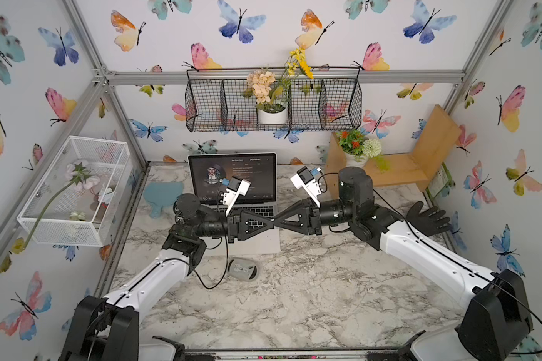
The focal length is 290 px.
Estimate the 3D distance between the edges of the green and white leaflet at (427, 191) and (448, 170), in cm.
11.4
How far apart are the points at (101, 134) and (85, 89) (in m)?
0.162
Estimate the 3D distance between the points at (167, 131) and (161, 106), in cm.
11.4
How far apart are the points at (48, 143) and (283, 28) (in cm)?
71.9
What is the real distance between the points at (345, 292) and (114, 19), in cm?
105.8
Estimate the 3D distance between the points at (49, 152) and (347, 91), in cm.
88.0
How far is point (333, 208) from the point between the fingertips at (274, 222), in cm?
13.9
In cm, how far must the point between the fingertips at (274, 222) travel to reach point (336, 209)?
14.4
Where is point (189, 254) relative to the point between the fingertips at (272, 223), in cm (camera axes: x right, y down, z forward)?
-17.3, 5.6, -8.0
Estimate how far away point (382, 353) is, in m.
0.772
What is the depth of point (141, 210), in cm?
108.6
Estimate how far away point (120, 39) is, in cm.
88.1
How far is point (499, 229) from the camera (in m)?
0.834
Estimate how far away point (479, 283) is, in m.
0.445
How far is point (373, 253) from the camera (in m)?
0.973
